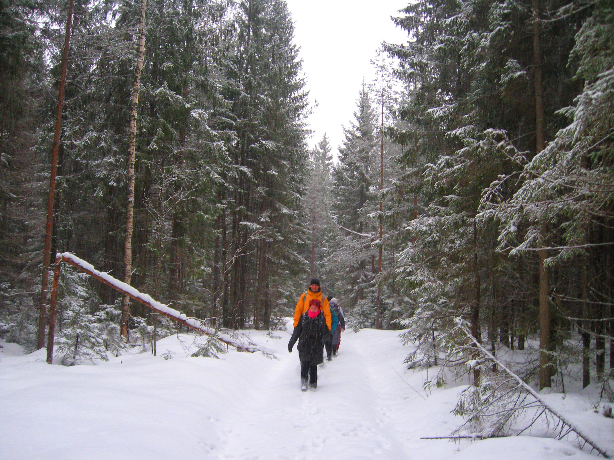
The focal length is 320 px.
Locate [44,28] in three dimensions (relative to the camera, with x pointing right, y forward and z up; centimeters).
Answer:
(-798, 982, 614)

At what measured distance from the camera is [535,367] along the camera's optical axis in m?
6.15

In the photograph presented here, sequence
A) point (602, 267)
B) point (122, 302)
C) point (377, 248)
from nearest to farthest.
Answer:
point (602, 267) < point (122, 302) < point (377, 248)

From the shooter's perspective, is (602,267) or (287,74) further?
(287,74)

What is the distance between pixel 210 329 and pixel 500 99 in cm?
885

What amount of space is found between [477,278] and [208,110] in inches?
525

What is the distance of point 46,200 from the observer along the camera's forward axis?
12898 mm

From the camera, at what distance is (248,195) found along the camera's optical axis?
1830 cm

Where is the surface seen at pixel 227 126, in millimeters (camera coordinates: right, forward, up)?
(-4080, 16672, 5367)

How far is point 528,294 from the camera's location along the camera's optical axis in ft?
23.2

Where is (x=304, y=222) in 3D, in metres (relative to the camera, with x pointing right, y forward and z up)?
(-0.22, 30.70, 0.74)

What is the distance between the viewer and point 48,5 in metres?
10.0

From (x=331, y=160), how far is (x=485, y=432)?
150ft

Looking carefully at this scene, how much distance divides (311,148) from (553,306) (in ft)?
113

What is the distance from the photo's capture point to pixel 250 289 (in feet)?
68.7

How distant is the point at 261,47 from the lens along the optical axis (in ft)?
56.2

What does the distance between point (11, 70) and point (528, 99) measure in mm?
15874

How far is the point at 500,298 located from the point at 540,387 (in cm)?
204

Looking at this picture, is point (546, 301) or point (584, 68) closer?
point (584, 68)

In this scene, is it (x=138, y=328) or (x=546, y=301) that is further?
(x=138, y=328)

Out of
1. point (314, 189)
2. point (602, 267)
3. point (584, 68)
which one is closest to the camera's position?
point (584, 68)

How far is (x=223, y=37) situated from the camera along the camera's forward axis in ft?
43.3

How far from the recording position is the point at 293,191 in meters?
20.6
